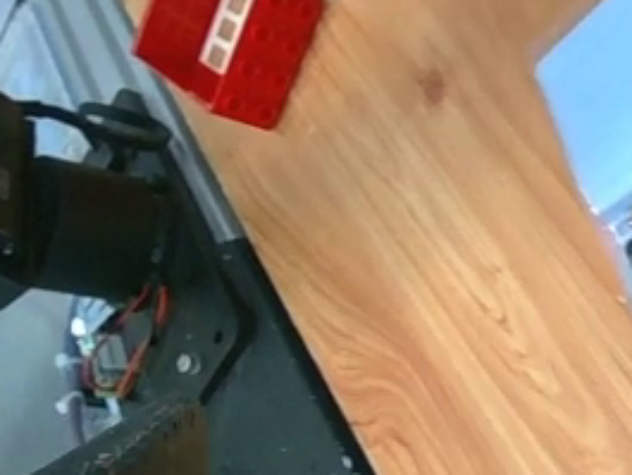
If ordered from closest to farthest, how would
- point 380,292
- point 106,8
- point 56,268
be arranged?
point 380,292
point 56,268
point 106,8

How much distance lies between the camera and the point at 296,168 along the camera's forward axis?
457 mm

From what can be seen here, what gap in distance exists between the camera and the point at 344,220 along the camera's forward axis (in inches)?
16.62

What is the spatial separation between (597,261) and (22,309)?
1.443ft

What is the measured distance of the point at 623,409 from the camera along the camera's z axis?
11.59 inches

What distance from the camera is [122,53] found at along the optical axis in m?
0.619

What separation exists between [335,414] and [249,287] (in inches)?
3.32

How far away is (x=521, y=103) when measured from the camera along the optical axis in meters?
0.353

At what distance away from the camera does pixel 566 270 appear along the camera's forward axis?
32.2cm

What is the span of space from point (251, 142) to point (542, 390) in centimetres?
21.8

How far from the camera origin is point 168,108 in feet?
1.848

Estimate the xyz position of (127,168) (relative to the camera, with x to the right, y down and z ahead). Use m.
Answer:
(-0.097, -0.036, 0.566)

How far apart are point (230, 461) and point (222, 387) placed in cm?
3.5

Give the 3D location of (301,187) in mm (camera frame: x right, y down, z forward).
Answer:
(-4, -21, 450)

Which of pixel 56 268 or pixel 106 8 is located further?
pixel 106 8

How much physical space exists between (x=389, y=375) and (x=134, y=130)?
0.244 metres

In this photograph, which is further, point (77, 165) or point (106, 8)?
point (106, 8)

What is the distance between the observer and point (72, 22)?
686 mm

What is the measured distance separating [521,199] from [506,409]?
0.071m

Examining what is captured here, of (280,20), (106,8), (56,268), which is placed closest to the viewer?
(280,20)

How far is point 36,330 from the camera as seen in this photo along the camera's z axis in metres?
0.638

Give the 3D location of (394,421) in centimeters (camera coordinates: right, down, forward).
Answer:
(3.0, 6.8, 37.4)
